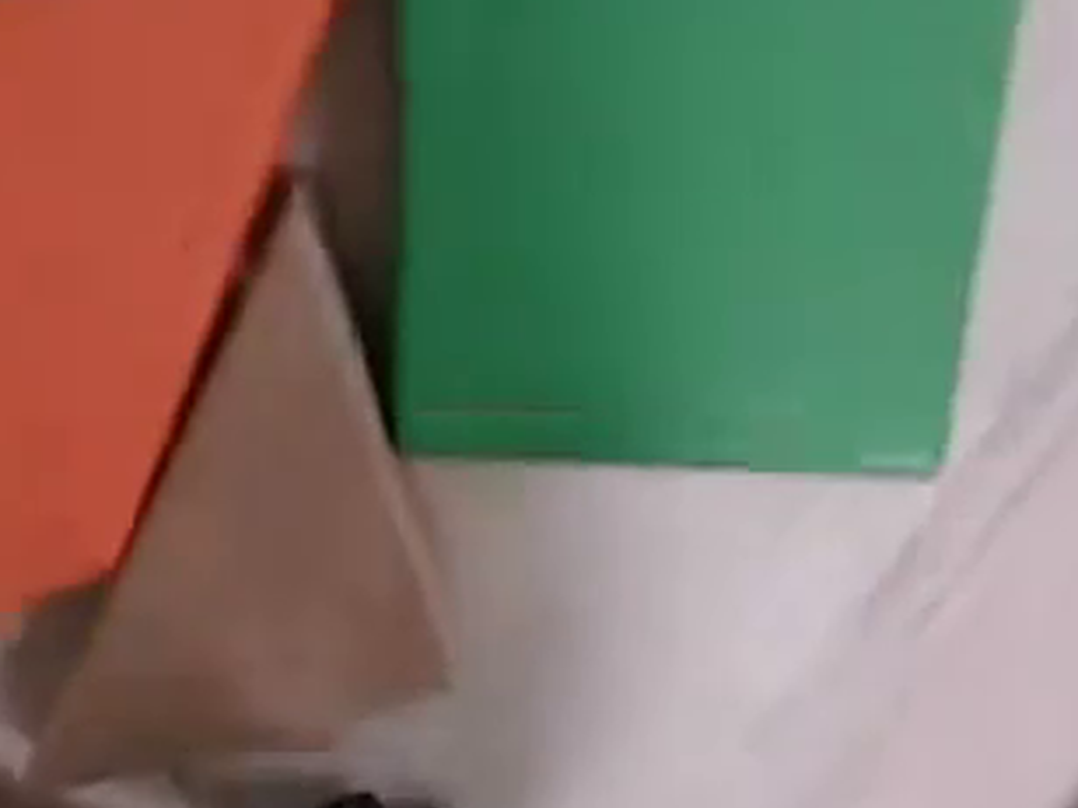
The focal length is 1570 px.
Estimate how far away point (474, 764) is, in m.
0.12
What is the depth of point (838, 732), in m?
0.12
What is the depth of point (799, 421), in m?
0.11
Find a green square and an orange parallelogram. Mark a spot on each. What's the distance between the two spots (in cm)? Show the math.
Green square: pixel (698, 152), depth ≈ 9.8 cm
Orange parallelogram: pixel (19, 292), depth ≈ 10.1 cm
Offset in the image plane ≈ 4.4 cm
Depth offset = 10.1 - 9.8 = 0.3 cm
Straight-line distance = sqrt(offset in the image plane^2 + depth offset^2) = sqrt(4.4^2 + 0.3^2) = 4.4 cm
